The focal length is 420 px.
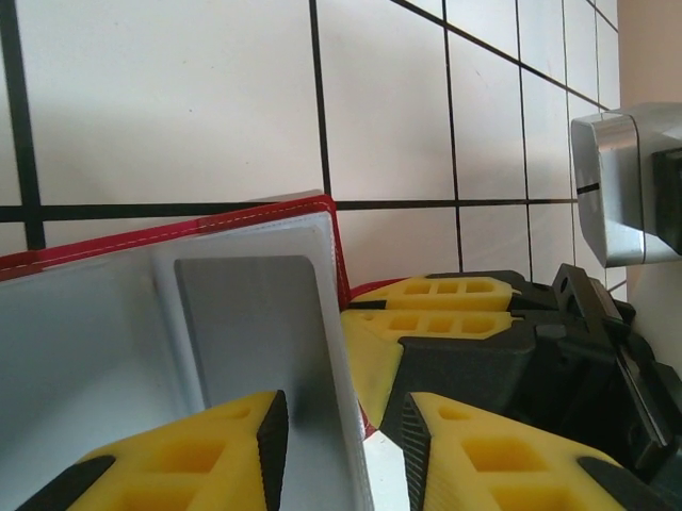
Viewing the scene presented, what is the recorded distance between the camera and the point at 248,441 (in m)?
0.068

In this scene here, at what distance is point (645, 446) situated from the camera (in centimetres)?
9.9

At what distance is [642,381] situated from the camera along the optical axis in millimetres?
114

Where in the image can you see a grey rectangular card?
[250, 330]

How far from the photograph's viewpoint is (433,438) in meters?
0.069

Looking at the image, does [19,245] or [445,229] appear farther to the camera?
[445,229]

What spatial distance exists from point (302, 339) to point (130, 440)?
35 mm

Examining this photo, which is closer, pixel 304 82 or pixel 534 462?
pixel 534 462

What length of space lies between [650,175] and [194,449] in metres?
0.116

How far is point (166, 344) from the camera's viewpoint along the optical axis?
0.114 meters

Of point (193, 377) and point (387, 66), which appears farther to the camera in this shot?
point (387, 66)

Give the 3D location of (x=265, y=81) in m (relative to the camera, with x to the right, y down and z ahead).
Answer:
(-0.026, -0.063, 0.151)

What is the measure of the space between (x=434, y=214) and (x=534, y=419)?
0.398 feet

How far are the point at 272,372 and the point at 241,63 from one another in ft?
0.350

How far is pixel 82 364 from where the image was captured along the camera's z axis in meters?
0.102

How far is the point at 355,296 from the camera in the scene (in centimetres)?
18.0

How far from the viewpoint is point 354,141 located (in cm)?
18.2

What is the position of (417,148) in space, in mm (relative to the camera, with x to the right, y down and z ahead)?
(40, -56, 214)
